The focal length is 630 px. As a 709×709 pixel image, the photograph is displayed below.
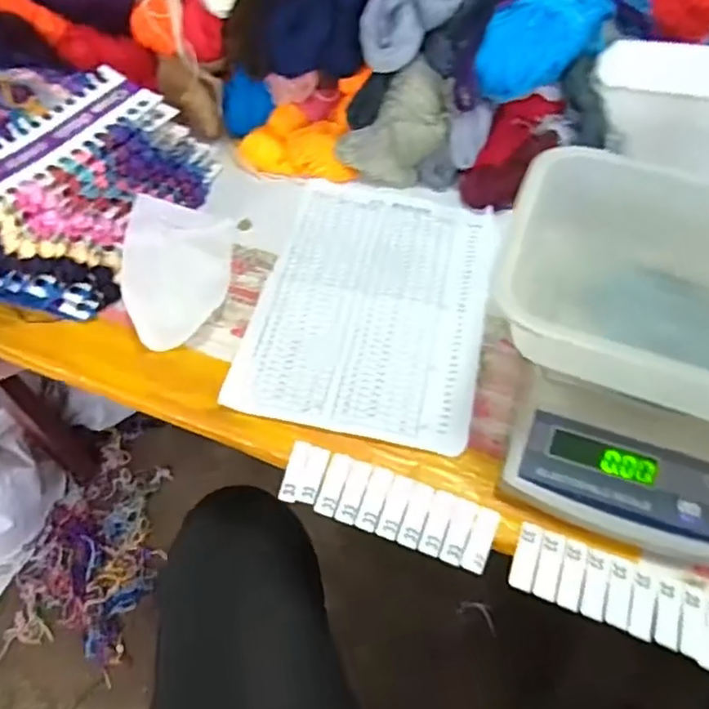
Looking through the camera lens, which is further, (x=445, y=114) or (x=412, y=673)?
(x=412, y=673)

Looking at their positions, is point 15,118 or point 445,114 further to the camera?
point 445,114

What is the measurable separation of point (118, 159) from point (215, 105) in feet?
0.58

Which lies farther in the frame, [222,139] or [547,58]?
[222,139]

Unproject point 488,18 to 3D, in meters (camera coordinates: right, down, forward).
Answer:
(0.127, -0.317, 0.593)

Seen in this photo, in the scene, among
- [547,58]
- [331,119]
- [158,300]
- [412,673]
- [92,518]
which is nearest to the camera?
[158,300]

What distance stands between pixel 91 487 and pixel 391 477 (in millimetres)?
850

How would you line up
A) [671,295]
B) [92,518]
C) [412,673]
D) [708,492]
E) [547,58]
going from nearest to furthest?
[708,492] → [671,295] → [547,58] → [412,673] → [92,518]

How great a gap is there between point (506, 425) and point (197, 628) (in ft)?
0.96

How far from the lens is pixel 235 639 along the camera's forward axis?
48.3 cm

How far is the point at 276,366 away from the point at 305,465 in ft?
0.31

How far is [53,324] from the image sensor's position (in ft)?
1.88

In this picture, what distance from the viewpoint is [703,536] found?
0.45 metres

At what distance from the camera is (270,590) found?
0.50 meters

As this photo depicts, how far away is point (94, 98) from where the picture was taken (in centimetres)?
60.6

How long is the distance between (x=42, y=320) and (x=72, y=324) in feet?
0.10

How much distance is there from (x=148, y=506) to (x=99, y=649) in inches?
9.53

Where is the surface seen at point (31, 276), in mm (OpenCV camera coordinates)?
(-285, -69, 554)

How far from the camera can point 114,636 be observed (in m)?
1.02

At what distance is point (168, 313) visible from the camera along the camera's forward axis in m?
0.56

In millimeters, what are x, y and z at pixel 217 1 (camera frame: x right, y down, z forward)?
(-136, -352, 627)

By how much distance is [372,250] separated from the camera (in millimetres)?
636

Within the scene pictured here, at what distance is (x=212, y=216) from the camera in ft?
2.14
